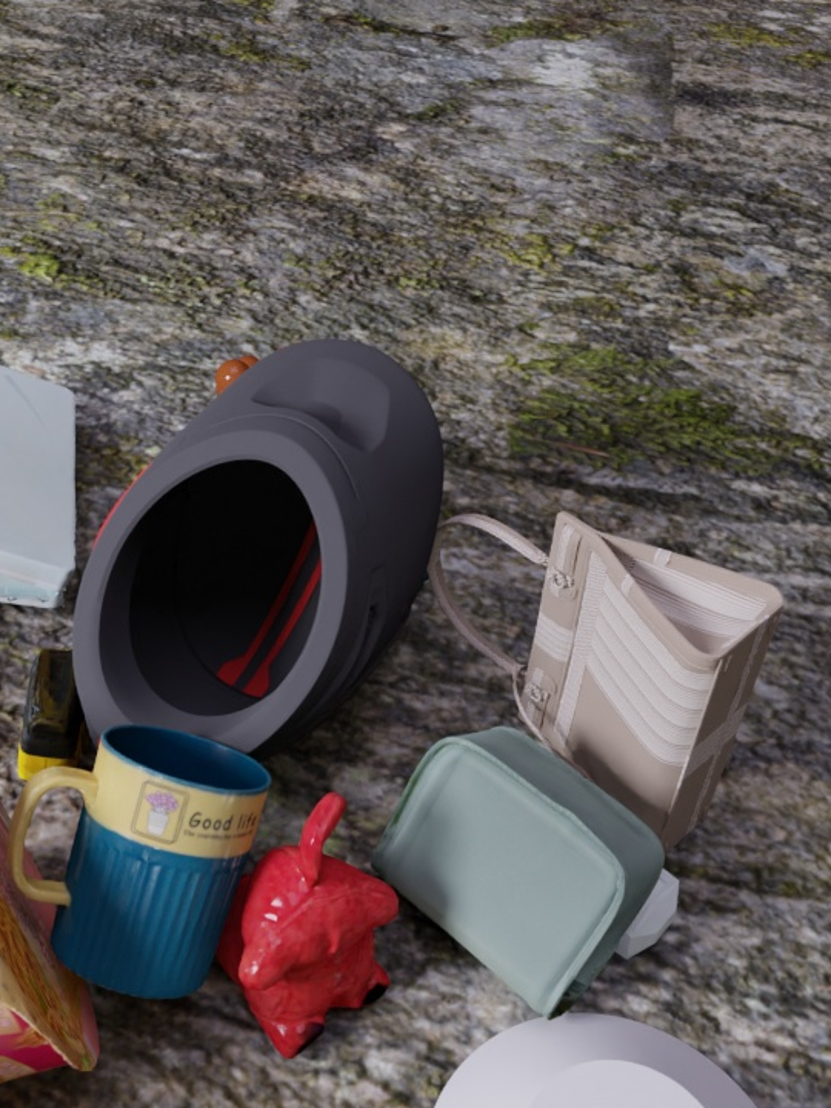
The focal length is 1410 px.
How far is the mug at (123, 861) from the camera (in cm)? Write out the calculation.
Opposite edges: (172, 729), (85, 981)
True size: about 12.5 cm
Size in pixels = sqrt((172 - 85)^2 + (981 - 729)^2) = 267 px
Depth = focal length * true size / size in pixels = 1410 * 12.5 / 267 = 66.0 cm
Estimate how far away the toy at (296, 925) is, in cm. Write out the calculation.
Opposite edges: (242, 994), (392, 888)
True size: about 9.0 cm
Size in pixels = sqrt((392 - 242)^2 + (994 - 888)^2) = 184 px
Depth = focal length * true size / size in pixels = 1410 * 9.0 / 184 = 69.0 cm
